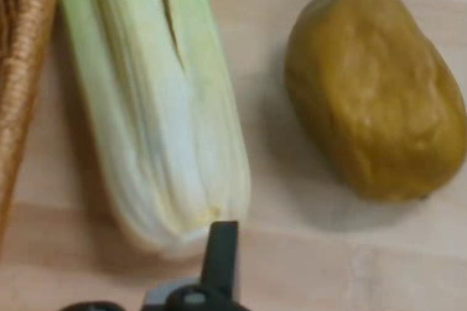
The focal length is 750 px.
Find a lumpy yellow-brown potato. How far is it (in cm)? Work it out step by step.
Pixel: (373, 92)
Opposite edges: (309, 4), (440, 184)
Size in pixels = sqrt((440 - 309)**2 + (184 - 4)**2) = 223 px
Real size ~ 9.0 cm
Distance from the camera = focal length * real size / size in pixels = 750 * 9.0 / 223 = 30.3 cm
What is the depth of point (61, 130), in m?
0.326
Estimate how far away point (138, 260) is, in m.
0.306
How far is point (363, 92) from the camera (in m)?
0.284
